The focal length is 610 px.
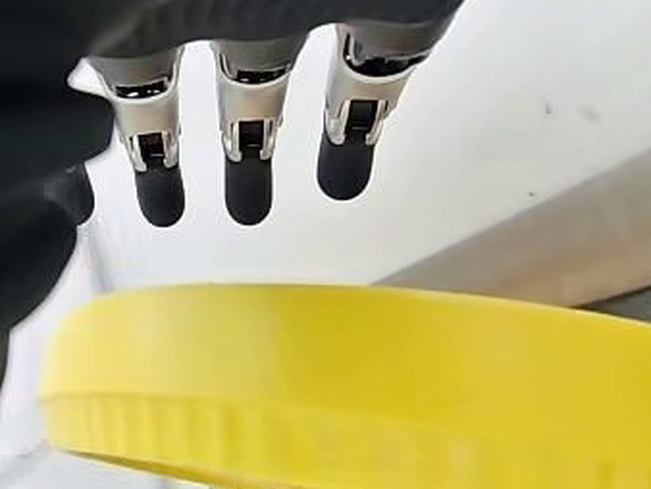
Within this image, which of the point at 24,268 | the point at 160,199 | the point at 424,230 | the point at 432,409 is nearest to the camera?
the point at 24,268

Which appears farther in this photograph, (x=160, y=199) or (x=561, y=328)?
(x=160, y=199)

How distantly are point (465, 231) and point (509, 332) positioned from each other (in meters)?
0.10

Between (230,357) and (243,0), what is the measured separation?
0.243 ft

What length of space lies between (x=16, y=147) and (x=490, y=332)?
0.309 feet

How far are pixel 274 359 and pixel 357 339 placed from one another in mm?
17

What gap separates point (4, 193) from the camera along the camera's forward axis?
5.8 centimetres

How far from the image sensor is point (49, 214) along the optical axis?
2.68 inches

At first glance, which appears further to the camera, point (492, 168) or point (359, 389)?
point (492, 168)

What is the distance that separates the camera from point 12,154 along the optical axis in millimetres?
57

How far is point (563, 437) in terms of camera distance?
0.12 m

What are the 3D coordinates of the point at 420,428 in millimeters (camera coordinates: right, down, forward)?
(17, 34, 123)

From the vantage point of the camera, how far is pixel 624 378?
0.12 m

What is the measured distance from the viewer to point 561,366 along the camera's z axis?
123mm

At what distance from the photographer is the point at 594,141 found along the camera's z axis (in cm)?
17.6

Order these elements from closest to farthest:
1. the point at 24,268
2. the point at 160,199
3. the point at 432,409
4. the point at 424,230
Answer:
the point at 24,268 → the point at 432,409 → the point at 160,199 → the point at 424,230

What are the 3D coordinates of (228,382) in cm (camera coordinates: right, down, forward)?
(-2.1, 2.9, 12.9)

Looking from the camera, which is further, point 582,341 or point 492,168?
point 492,168

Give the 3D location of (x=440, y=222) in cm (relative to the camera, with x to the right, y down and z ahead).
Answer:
(4.0, -0.8, 23.4)

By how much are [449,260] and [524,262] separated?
3.2 centimetres

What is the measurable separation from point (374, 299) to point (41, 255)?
0.240ft

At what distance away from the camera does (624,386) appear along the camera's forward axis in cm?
12.3

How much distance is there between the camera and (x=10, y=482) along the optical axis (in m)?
0.41
